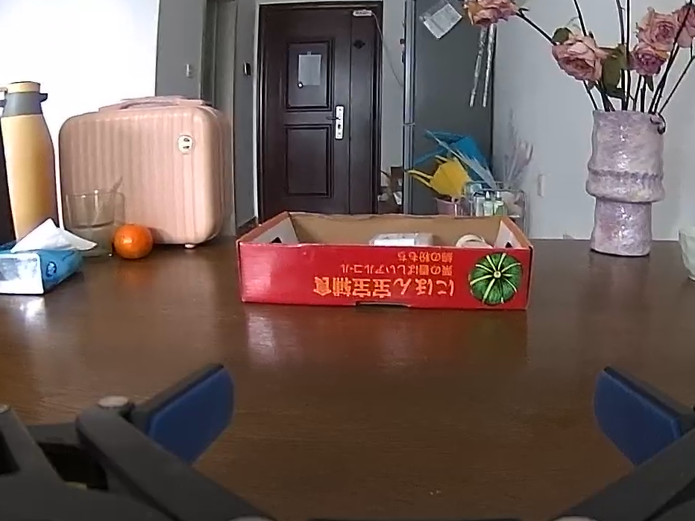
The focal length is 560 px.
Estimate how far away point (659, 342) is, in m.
0.51
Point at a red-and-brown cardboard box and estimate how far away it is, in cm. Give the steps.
Position in the image: (303, 260)
Opposite edges: (238, 258), (531, 263)
Size in pixels = √((531 − 238)² + (263 − 258)²) = 293 px
Real size ≈ 32.6 cm
Distance = focal length × real size ÷ size in pixels = 560 × 32.6 ÷ 293 = 62.3 cm
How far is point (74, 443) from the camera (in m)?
0.07
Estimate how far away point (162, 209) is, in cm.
86.0
